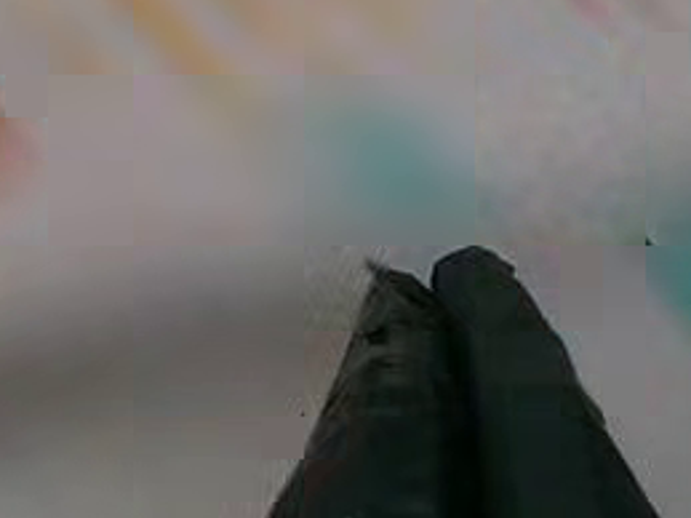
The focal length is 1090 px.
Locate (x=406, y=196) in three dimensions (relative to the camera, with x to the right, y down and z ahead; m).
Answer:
(0.008, -0.009, 0.150)

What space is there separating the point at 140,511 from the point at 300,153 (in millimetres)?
51

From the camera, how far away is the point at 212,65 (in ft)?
0.499

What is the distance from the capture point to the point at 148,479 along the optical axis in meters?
0.136

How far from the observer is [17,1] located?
15.7cm

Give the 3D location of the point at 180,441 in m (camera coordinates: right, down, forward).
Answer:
(-0.021, 0.023, 0.137)

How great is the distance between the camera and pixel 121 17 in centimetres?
15.6

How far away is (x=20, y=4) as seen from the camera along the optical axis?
15.6 centimetres

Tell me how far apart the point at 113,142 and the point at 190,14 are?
2.4cm

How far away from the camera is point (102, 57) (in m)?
0.152

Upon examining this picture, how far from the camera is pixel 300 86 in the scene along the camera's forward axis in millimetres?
152

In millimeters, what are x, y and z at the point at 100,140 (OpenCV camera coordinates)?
(-33, -16, 146)

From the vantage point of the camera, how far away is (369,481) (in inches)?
2.83

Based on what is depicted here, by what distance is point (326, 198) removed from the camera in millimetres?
147

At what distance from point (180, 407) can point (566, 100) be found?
0.230 feet
